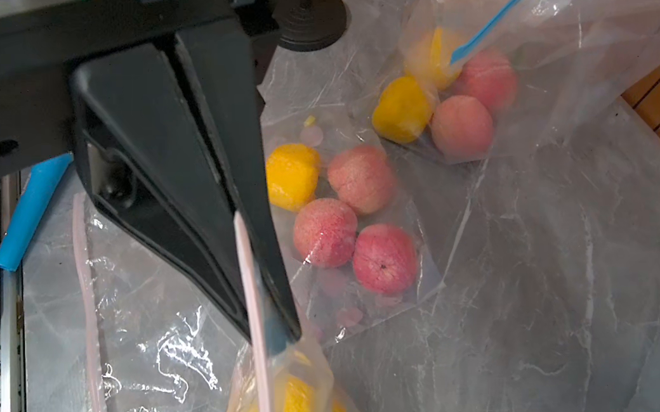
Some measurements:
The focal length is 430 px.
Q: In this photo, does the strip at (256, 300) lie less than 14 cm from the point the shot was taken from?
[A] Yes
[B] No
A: [A] Yes
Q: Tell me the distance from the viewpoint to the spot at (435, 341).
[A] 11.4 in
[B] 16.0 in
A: [B] 16.0 in
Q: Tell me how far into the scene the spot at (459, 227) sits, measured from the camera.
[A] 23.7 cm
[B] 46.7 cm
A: [B] 46.7 cm
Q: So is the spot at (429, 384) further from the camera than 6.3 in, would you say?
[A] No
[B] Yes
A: [B] Yes
